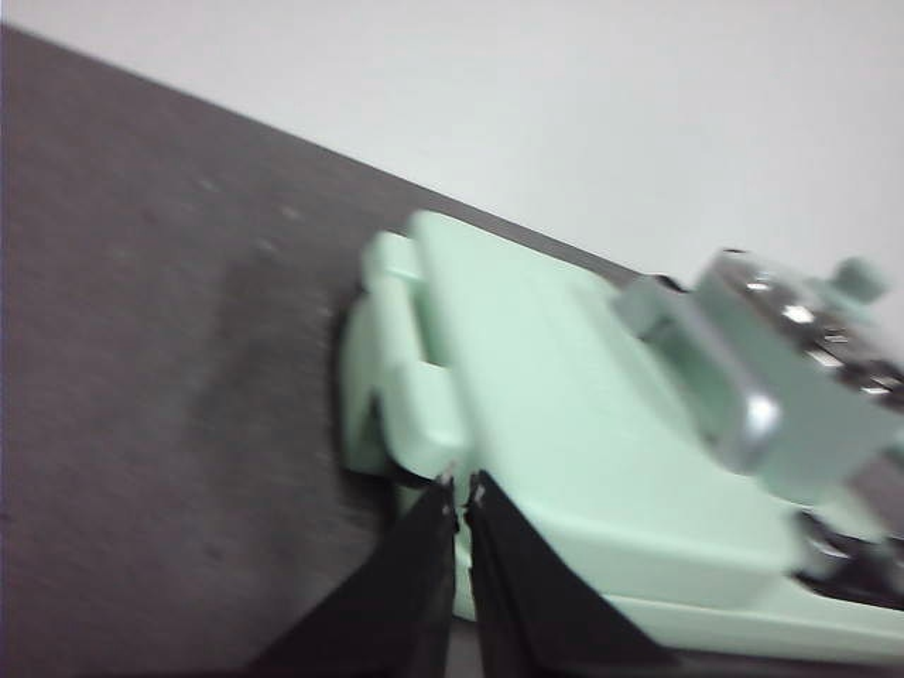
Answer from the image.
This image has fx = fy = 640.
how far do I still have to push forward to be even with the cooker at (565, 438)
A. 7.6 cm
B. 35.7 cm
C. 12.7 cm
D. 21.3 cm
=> C
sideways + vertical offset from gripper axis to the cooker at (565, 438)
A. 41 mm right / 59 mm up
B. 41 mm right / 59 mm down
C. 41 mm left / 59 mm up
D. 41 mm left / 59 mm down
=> B
